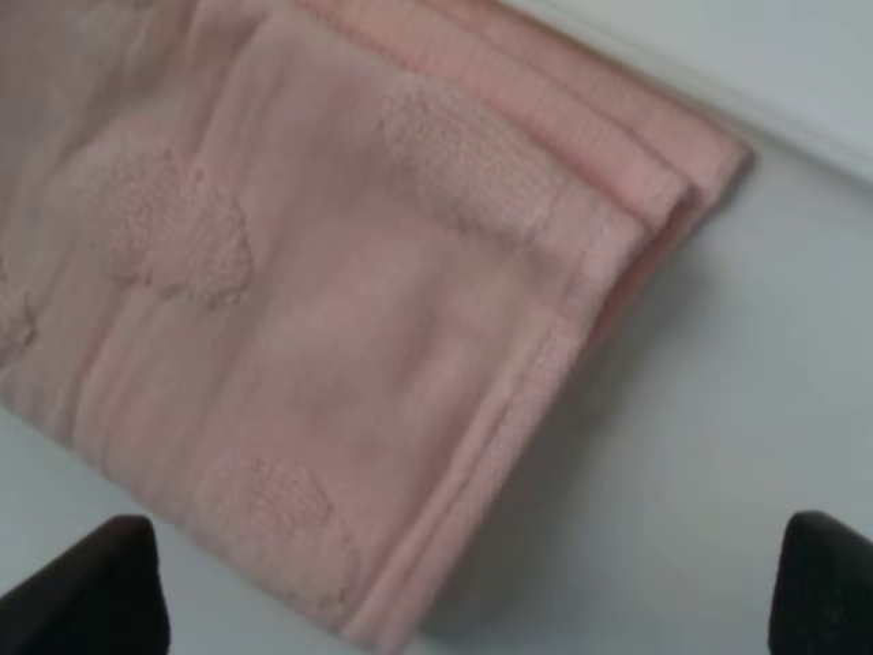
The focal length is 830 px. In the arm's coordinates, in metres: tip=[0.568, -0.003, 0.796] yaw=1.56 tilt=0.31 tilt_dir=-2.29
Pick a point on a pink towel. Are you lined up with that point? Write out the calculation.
Pink towel: at (310, 272)
Where the gripper would land: (493, 451)
Gap right in the picture ≈ -0.039 m
Gap up in the picture ≈ 0.032 m
Picture right, in the arm's axes = (cos(yaw), sin(yaw)) = (cos(1.56), sin(1.56)) = (0.011, 1.000)
Picture up, in the arm's axes = (-sin(yaw), cos(yaw)) = (-1.000, 0.011)
Move = gap right * picture right + gap up * picture up = -0.039 * (0.011, 1.000) + 0.032 * (-1.000, 0.011) = (-0.032, -0.039) m
Target = tip + move = (0.568, -0.003) + (-0.032, -0.039) = (0.536, -0.042) m
Length of the move = sqrt((-0.032)^2 + (-0.039)^2) = 0.050 m
Lined up (within 0.02 m)? 0.050 >= 0.02, so no
